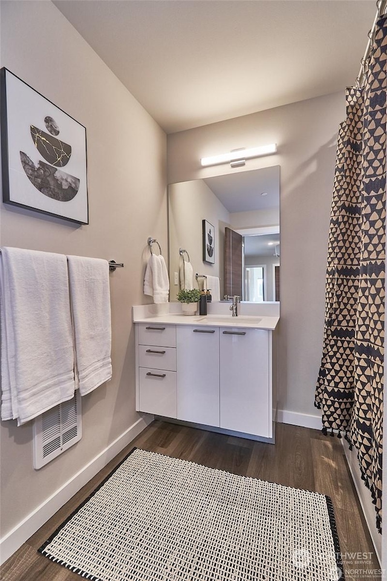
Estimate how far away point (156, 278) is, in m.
2.062
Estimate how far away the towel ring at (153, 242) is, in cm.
213.1
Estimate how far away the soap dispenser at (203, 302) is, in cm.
223.8
